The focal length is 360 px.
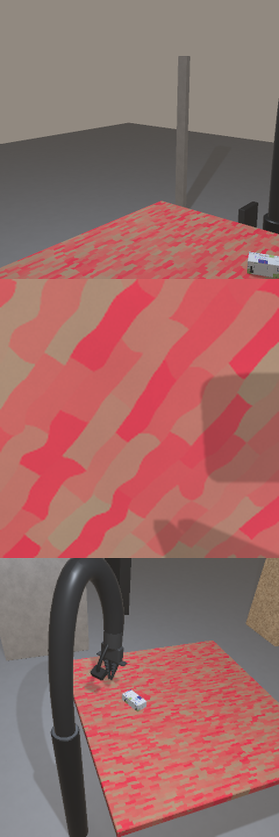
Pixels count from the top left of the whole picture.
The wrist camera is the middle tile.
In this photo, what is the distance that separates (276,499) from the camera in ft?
0.522

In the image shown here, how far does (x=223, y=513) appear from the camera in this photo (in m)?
0.158

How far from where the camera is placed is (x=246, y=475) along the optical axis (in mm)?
153

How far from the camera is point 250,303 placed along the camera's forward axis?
5.08 inches

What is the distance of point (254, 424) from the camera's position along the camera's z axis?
145 mm
